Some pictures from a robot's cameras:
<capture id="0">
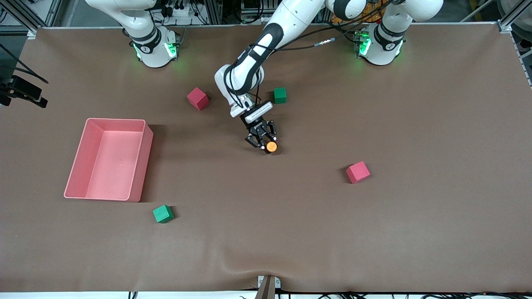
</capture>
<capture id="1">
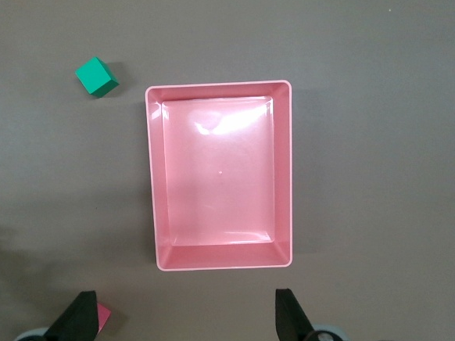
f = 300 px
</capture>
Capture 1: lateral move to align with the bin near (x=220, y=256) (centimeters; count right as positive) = 4.2
